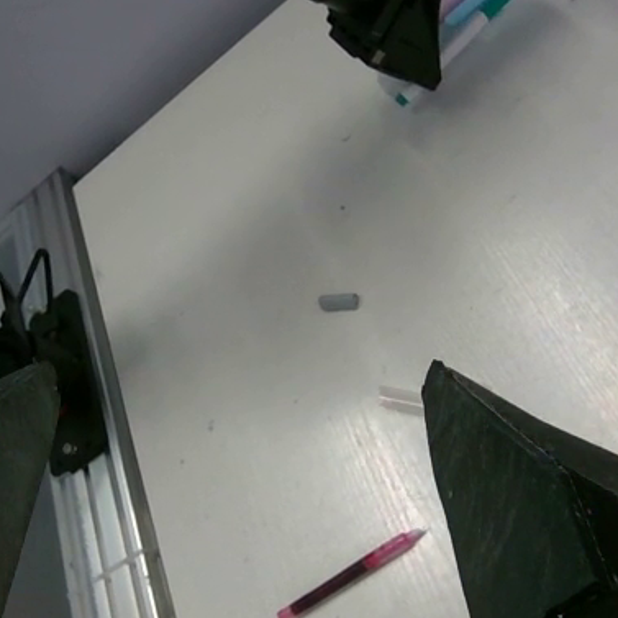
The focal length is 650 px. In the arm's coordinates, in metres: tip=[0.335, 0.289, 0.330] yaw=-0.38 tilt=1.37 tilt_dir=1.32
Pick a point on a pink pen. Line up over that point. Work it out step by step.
Pink pen: at (402, 543)
Going straight down, the gripper lands at: (531, 529)
Offset right in the picture ≈ -0.081 m
Offset up in the picture ≈ -0.004 m
Picture right, in the arm's axes = (cos(yaw), sin(yaw)) = (cos(-0.38), sin(-0.38)) = (0.929, -0.371)
Picture up, in the arm's axes = (-sin(yaw), cos(yaw)) = (0.371, 0.929)
Move = offset right * picture right + offset up * picture up = -0.081 * (0.929, -0.371) + (-0.004) * (0.371, 0.929) = (-0.077, 0.026) m
Target = tip + move = (0.335, 0.289) + (-0.077, 0.026) = (0.258, 0.315) m
Length of the move = sqrt((-0.077)^2 + 0.026^2) = 0.081 m
Lined up before the move (within 0.02 m)? 0.081 >= 0.02, so no
